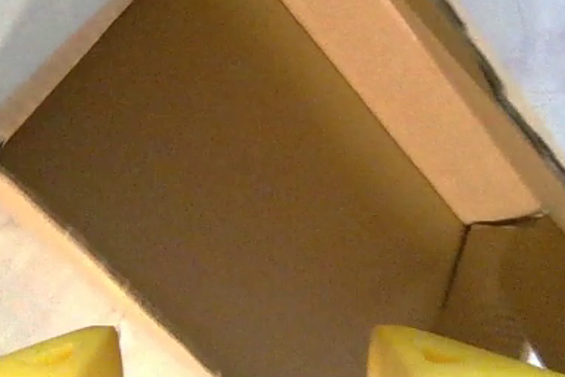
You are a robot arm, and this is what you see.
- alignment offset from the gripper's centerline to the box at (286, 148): right: 0.7 in and down: 1.2 in
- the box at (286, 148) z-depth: 9.0 in
